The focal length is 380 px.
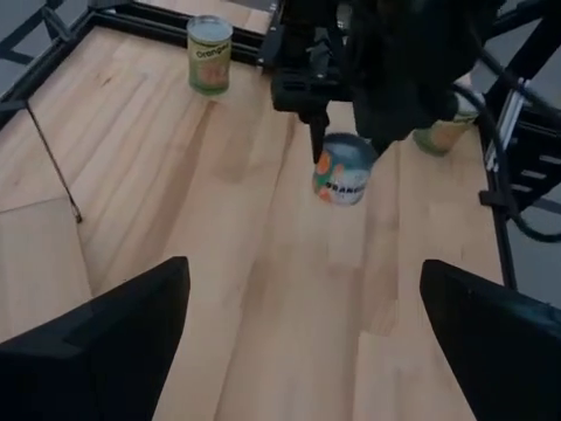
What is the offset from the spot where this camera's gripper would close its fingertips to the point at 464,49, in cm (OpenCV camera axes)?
(11.3, -12.7, 14.3)

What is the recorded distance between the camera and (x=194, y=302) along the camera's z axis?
43.2 centimetres

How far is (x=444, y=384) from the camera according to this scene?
428mm

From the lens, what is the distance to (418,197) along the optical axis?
1.905 ft

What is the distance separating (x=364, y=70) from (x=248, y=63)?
41.5 cm

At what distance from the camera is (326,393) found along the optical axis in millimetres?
401

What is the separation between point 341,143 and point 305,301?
0.19 meters

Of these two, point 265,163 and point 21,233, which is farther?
point 265,163

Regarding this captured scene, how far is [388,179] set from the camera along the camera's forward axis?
0.59m

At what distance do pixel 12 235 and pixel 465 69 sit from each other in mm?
449

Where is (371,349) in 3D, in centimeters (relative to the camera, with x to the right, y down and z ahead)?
(10.5, 16.1, 43.6)

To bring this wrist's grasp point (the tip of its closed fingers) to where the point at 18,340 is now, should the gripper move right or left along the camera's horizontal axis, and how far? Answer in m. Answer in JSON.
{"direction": "left", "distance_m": 0.052}

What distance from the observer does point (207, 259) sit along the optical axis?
1.525 ft

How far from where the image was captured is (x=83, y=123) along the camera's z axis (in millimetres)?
553

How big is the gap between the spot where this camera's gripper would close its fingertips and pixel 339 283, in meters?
0.38

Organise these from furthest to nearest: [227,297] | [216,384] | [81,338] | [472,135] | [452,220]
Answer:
[472,135]
[452,220]
[227,297]
[216,384]
[81,338]

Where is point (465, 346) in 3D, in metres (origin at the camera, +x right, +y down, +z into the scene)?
(0.043, 0.031, 0.087)

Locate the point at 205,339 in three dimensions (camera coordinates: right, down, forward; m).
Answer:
(-0.082, 0.141, 0.410)

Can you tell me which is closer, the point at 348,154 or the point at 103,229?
the point at 348,154

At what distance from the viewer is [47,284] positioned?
1.218 ft

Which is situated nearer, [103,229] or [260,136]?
[103,229]

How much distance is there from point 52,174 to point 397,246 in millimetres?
475

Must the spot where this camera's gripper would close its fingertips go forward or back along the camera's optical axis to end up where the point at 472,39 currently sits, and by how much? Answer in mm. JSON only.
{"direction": "forward", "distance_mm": 138}

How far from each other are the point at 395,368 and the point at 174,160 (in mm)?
395

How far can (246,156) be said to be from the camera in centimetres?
56.8

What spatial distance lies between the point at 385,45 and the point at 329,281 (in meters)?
0.28

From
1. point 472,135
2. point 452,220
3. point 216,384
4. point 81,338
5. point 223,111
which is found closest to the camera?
point 81,338
